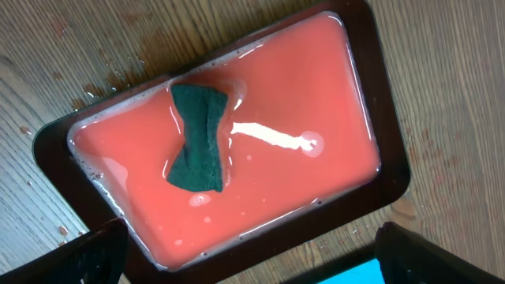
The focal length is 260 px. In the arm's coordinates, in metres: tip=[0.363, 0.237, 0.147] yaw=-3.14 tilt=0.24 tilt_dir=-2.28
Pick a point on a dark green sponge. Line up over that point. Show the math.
Dark green sponge: pixel (198, 137)
Where the gripper would land: (228, 136)
Gap right in the image: about -0.025 m
Gap up in the image: about 0.006 m
Image right, in the arm's axes = (cos(yaw), sin(yaw)) = (cos(-3.14), sin(-3.14)) = (-1.000, -0.002)
Image up, in the arm's axes = (-sin(yaw), cos(yaw)) = (0.002, -1.000)
Move = gap right * image right + gap up * image up = -0.025 * (-1.000, -0.002) + 0.006 * (0.002, -1.000) = (0.025, -0.006) m
Target = tip + move = (0.363, 0.237) + (0.025, -0.006) = (0.388, 0.231) m
Distance to move = sqrt(0.025^2 + (-0.006)^2) = 0.026 m
Lined up before the move (within 0.02 m)? 0.026 >= 0.02, so no
